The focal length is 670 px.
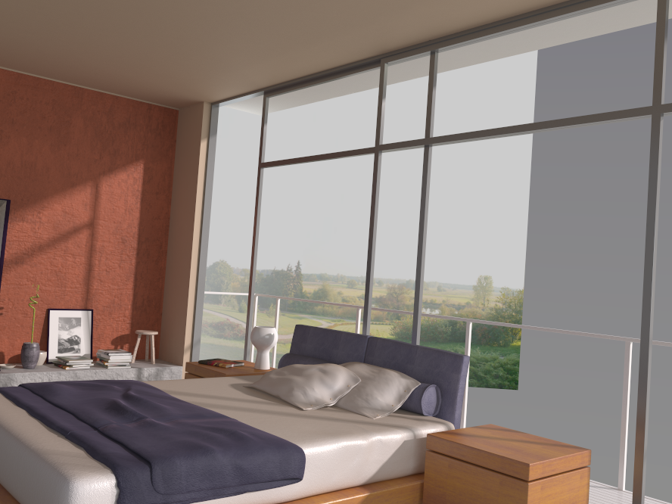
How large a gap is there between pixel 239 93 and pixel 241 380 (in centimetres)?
330

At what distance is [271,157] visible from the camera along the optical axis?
24334 mm

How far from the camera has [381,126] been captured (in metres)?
5.34

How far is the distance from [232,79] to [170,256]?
2288 mm

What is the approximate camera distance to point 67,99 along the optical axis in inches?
274

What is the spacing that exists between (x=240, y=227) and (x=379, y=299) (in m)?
5.65

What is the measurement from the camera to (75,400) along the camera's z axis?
143 inches

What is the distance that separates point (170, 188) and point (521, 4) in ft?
15.6

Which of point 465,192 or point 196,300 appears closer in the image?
point 196,300

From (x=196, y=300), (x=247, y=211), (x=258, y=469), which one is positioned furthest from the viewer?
(x=247, y=211)

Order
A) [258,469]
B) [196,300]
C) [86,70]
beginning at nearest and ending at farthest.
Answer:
[258,469] < [86,70] < [196,300]

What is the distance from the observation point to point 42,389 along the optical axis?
3.83 meters

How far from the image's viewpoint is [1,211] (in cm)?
621

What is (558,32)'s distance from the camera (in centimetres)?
466

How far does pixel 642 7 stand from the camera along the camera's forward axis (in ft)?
13.6

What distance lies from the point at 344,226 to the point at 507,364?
7716 mm

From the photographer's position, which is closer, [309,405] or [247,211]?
[309,405]

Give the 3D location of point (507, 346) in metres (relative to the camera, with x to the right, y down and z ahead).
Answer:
(6.21, 3.44, 24.29)

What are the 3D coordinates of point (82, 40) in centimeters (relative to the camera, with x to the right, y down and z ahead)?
(-211, -175, 557)

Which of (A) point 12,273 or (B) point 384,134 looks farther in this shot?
(B) point 384,134

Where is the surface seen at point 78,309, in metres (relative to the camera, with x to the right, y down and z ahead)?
(-2.70, 0.61, 7.06)

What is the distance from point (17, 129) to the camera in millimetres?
6656

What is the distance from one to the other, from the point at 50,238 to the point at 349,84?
3.42 m
